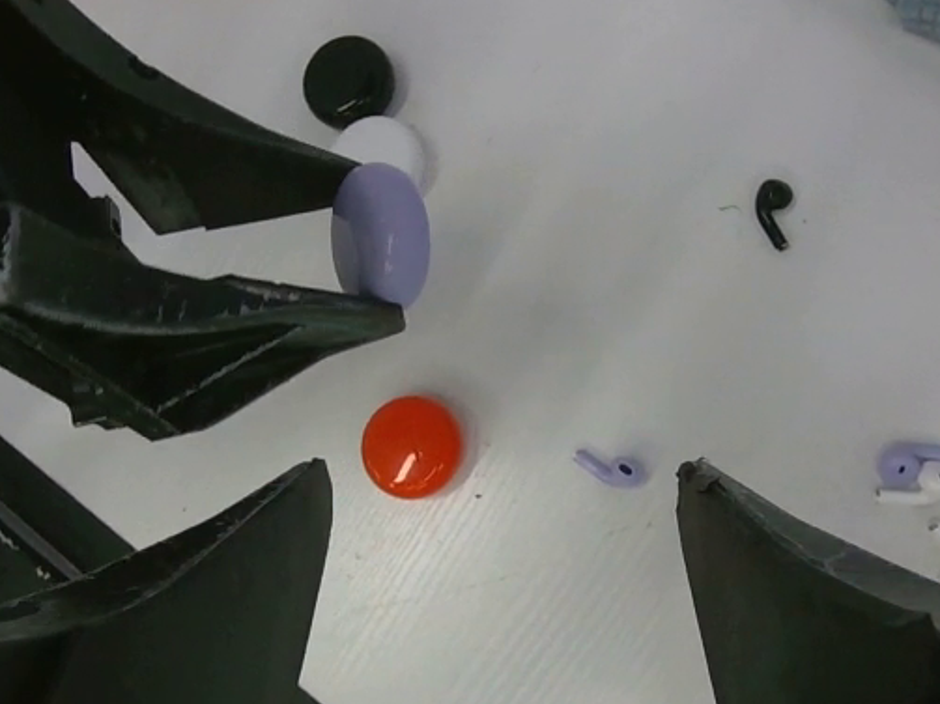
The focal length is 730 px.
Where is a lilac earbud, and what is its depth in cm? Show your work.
Pixel: (626, 475)
Edges: (578, 464), (645, 476)
Apparent size = sqrt((645 - 578)^2 + (476 - 464)^2) = 68 px
Physical size ≈ 3.1 cm
Depth = focal length * physical size / apparent size = 730 * 3.1 / 68 = 33.3 cm
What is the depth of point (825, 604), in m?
0.081
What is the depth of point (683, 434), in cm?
33.2
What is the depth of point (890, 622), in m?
0.070
